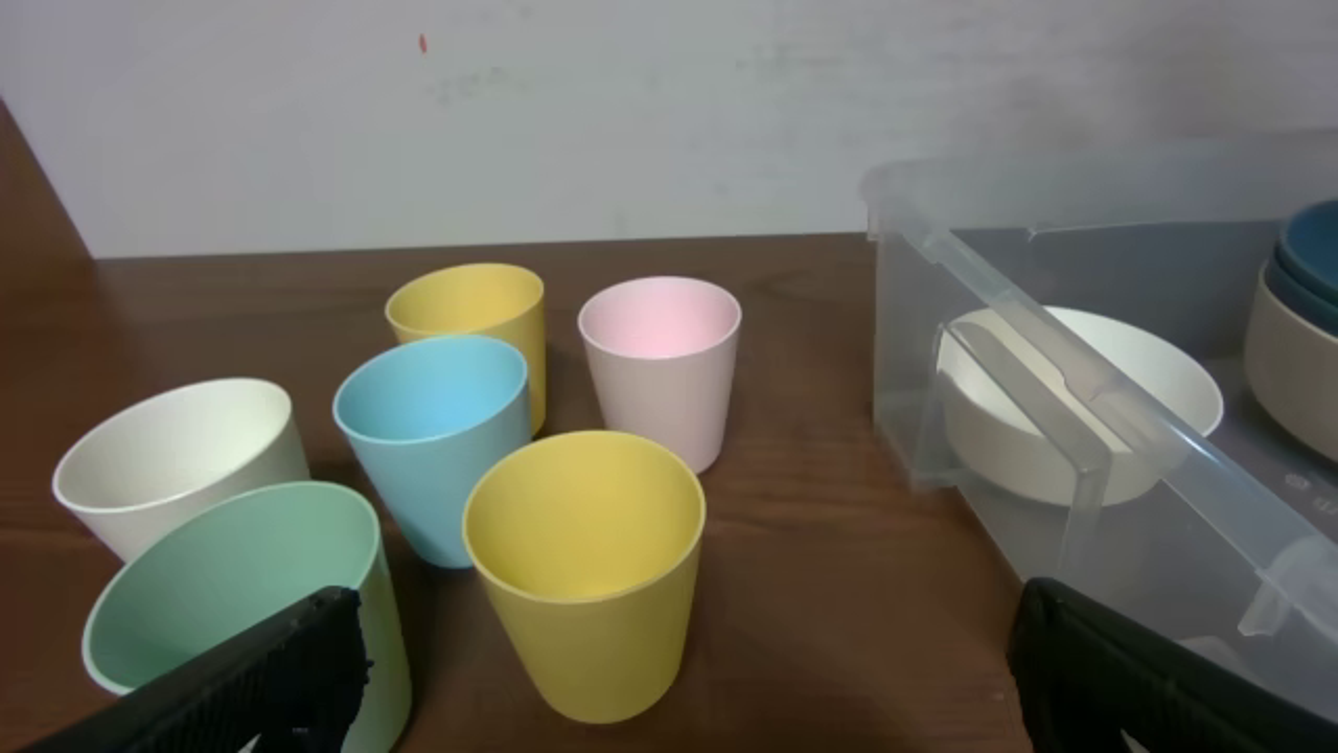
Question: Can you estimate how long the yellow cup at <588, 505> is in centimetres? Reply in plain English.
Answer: 9.7 centimeters end to end.

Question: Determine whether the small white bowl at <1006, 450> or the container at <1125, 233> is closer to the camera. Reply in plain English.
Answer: The small white bowl sits closer.

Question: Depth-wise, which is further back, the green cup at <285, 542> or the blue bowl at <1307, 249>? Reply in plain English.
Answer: The blue bowl is the farther one.

